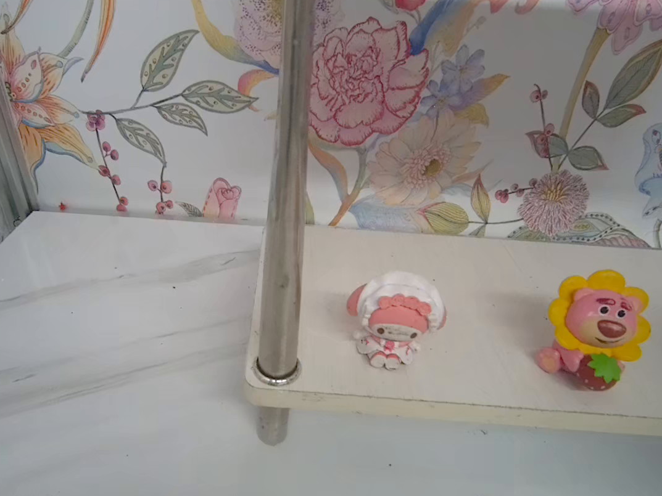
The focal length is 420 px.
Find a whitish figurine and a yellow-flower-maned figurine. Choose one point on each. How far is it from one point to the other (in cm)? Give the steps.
Whitish figurine: at (398, 307), depth ≈ 24.4 cm
Yellow-flower-maned figurine: at (595, 312), depth ≈ 24.9 cm
Gap across the image ≈ 12.1 cm
Depth gap = 24.9 − 24.4 = 0.5 cm
Distance = √(gap across the image² + depth gap²) = √(12.1² + 0.5²) = 12.1 cm
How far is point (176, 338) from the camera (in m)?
0.381
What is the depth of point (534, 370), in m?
0.277
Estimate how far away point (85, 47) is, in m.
0.482
